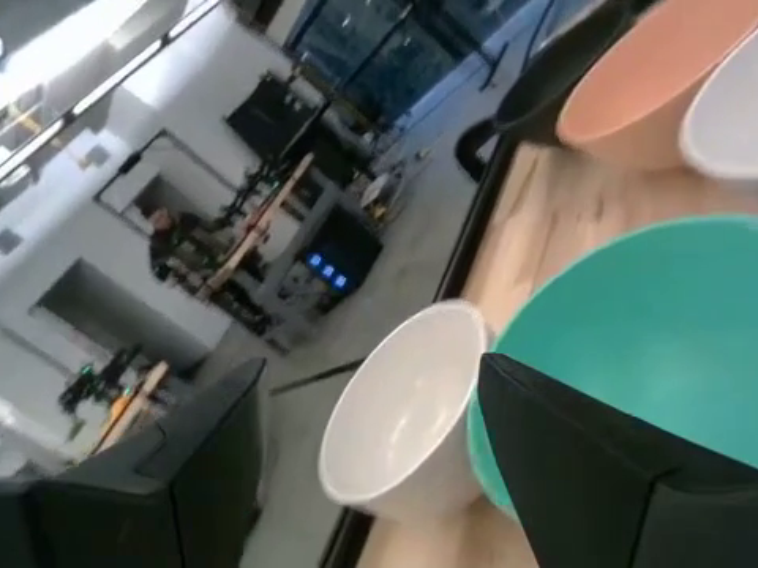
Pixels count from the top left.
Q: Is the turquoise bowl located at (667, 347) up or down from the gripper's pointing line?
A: down
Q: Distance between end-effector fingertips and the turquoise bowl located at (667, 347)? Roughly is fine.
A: 8 in
